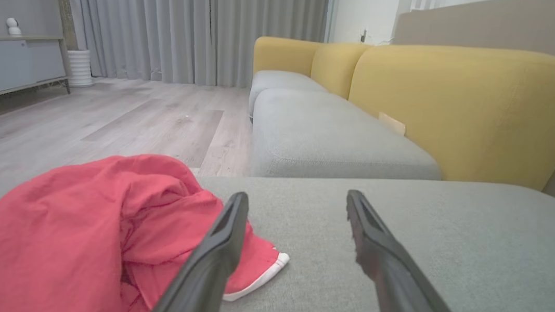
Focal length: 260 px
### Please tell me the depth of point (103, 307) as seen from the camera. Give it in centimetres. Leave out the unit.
18.2

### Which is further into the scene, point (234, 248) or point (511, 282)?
point (511, 282)

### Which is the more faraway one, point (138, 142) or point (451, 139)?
point (138, 142)

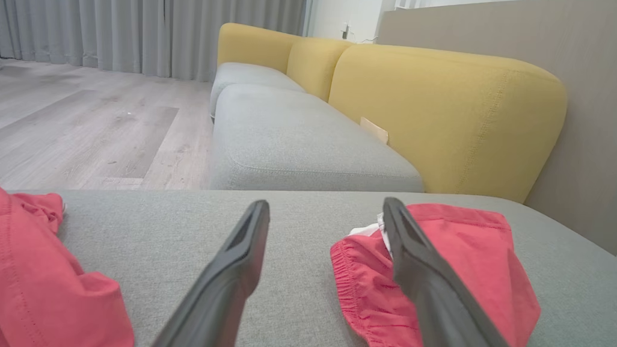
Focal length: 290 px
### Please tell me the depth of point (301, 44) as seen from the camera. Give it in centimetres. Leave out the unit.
239.0

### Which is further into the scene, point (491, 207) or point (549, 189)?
point (549, 189)

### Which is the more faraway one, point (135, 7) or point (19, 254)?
point (135, 7)

